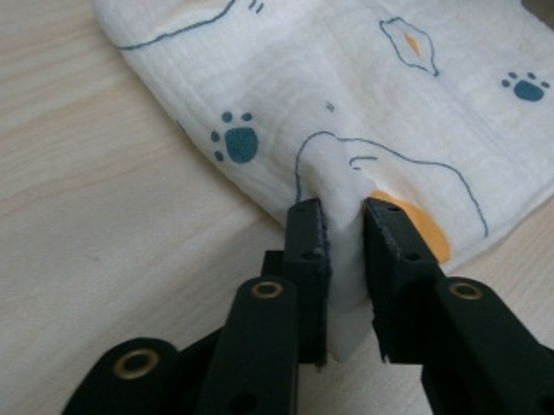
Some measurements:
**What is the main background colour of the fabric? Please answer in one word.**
White

**camera to the spot at (549, 173) distance pls
Roughly is fine. Reply in plain English.**
I'd estimate 13 cm.

**What's the spatial distance between the spot at (549, 173) and the spot at (476, 185)? Roughly is fine. Reply in plain English.**
I get 4 cm.

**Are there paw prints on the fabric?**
Yes, there are paw prints on the fabric.

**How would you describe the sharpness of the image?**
The image is slightly soft and grainy, with fine details not fully crisp.

**Tell me: the spot at (386, 293) or the cloth @ (393, 104), which is nearer the camera? Reply in plain English.**
That's the spot at (386, 293).

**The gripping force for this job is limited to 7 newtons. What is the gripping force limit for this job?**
7 newtons

